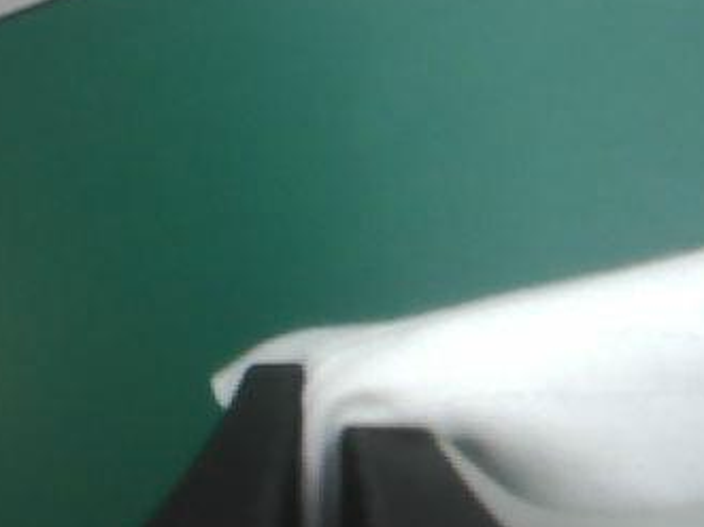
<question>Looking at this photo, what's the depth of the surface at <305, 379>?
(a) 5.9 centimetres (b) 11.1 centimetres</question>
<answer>b</answer>
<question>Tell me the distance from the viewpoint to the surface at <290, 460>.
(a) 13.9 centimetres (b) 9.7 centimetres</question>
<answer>b</answer>
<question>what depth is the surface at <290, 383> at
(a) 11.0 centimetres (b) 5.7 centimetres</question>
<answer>a</answer>
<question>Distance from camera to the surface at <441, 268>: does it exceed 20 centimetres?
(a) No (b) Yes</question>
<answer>b</answer>
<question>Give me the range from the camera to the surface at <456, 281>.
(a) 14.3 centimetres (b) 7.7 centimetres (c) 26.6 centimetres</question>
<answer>c</answer>
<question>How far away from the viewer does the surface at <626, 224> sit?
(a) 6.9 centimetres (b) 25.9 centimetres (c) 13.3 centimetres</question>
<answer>b</answer>
